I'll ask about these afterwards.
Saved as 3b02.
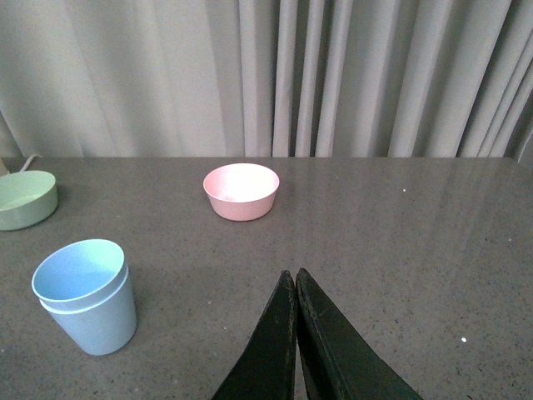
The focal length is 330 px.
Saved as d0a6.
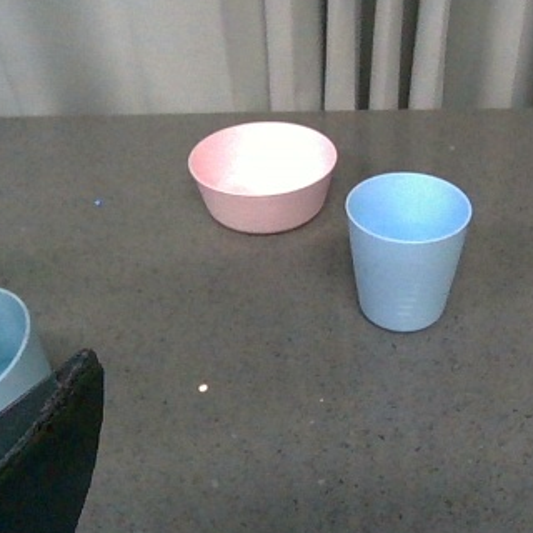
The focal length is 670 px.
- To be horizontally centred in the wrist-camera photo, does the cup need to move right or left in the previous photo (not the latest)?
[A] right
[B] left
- A
